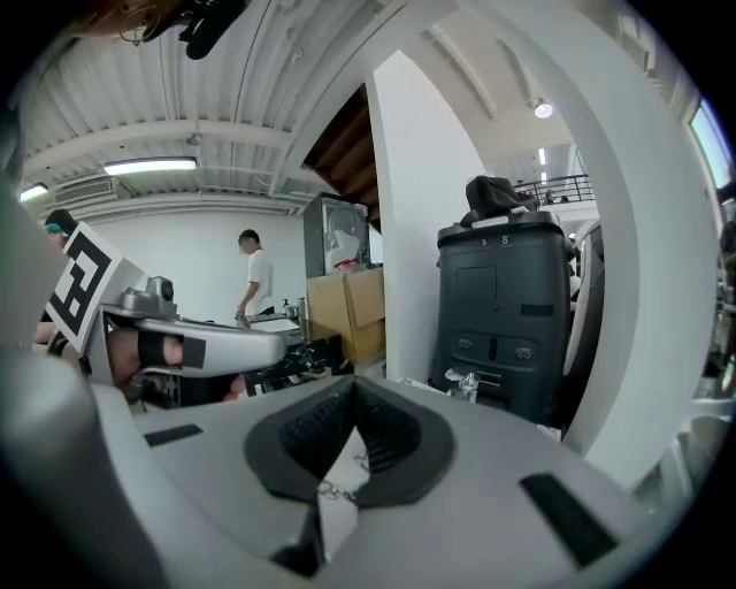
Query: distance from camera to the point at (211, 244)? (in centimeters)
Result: 220.5 cm
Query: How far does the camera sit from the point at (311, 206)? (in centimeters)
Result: 167.0 cm
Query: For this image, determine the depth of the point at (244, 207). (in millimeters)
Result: 2380 mm
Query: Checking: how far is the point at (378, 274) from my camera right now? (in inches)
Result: 34.9 in
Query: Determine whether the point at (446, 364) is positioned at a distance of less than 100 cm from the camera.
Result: yes
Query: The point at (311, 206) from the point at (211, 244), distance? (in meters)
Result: 1.948 m
